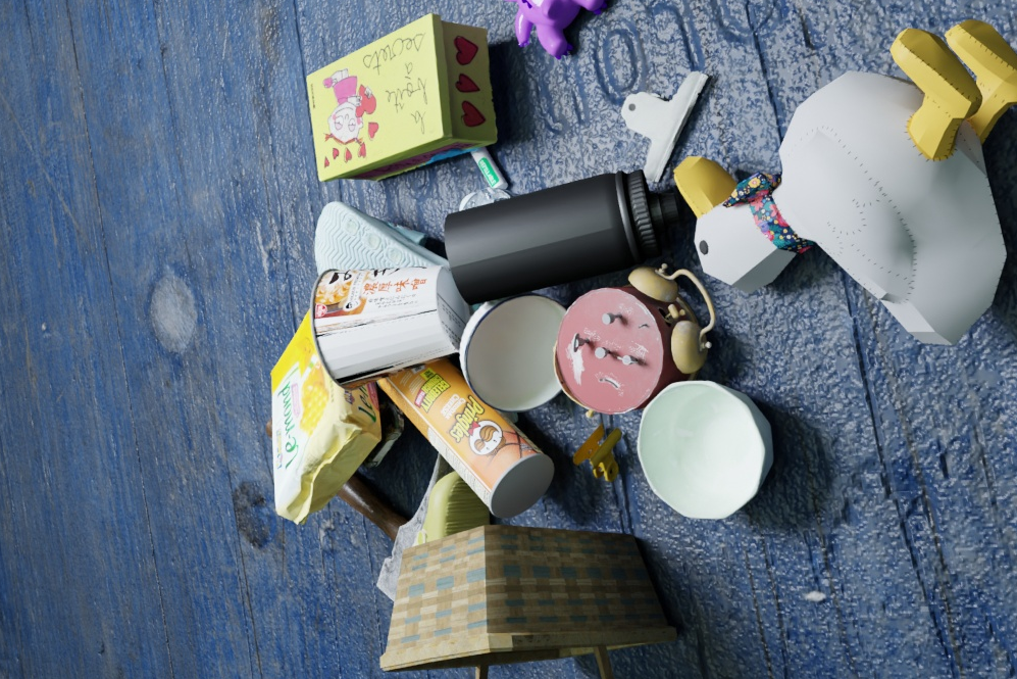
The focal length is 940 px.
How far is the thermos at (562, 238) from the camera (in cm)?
82.7
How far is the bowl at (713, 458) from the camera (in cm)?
79.5
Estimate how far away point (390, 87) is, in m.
0.924
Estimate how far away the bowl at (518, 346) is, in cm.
90.4
